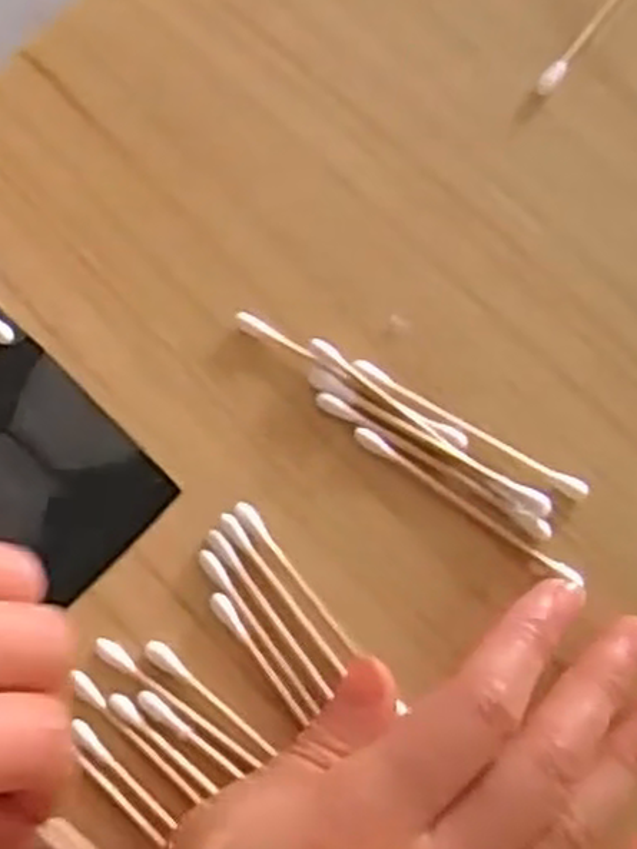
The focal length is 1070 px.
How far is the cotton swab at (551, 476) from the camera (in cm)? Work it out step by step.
Endpoints: (353, 366), (588, 496)
Actual size: about 7.3 cm
Size in the image = sqrt((588 - 353)^2 + (496 - 366)^2) = 269 px
Distance from the camera = focal length * actual size / size in the image = 1070 * 7.3 / 269 = 29.0 cm
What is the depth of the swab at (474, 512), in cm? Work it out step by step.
Endpoints: (353, 430), (583, 586)
Actual size: about 7.4 cm
Size in the image = sqrt((583 - 353)^2 + (586 - 430)^2) = 278 px
Distance from the camera = focal length * actual size / size in the image = 1070 * 7.4 / 278 = 28.5 cm
